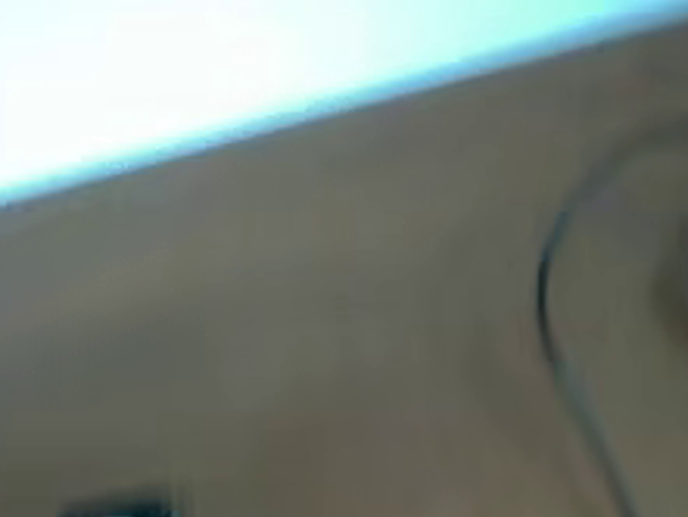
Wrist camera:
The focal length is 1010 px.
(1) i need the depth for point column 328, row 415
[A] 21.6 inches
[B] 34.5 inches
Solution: A
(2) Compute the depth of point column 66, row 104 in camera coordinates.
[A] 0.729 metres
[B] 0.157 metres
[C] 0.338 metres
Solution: A
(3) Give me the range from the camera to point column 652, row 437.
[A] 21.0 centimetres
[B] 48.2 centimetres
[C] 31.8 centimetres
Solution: B
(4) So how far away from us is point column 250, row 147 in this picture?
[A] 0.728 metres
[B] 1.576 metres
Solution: A
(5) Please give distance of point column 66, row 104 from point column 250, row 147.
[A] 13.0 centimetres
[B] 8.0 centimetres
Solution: A
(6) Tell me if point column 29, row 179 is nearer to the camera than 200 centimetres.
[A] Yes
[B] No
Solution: A
